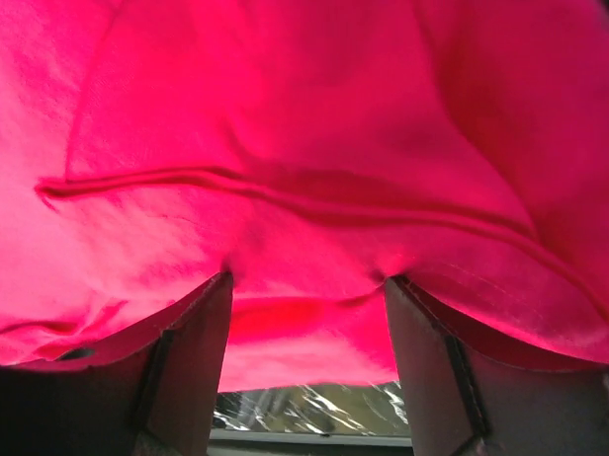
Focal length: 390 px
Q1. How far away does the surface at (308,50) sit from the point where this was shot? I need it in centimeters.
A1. Around 10.7 centimeters

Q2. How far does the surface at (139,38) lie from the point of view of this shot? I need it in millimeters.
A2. Around 124 millimeters

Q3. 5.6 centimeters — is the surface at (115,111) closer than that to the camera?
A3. No

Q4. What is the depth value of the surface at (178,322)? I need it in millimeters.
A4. Around 95 millimeters

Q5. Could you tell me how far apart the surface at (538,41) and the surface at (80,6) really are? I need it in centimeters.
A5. Around 13.0 centimeters

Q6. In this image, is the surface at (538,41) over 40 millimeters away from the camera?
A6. Yes

